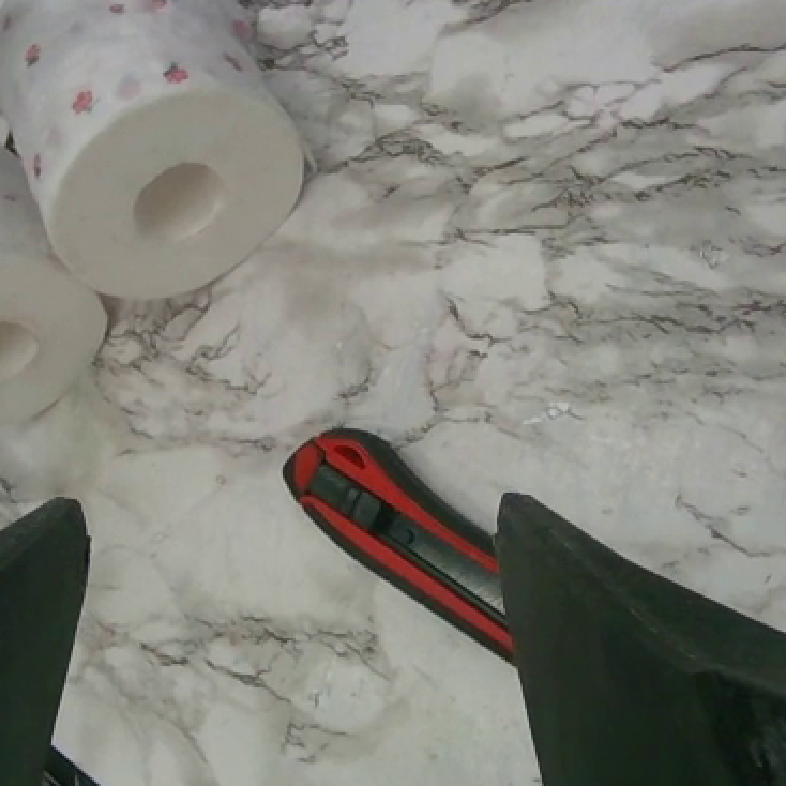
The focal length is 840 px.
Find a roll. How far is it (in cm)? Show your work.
Location: (161, 155)
Endpoints: (21, 158), (258, 69)
Size in the image = √((258 − 21)² + (158 − 69)²) = 253 px
Physical size ≈ 10.2 cm
Distance = focal length × physical size / size in the image = 840 × 10.2 / 253 = 33.9 cm
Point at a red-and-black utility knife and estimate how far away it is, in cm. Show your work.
Location: (352, 485)
Endpoints: (382, 577), (448, 506)
Size in the image = √((448 − 382)² + (577 − 506)²) = 97 px
Physical size ≈ 3.4 cm
Distance = focal length × physical size / size in the image = 840 × 3.4 / 97 = 29.4 cm
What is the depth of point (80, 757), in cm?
38.9
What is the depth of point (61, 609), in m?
0.13
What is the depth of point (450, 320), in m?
0.32
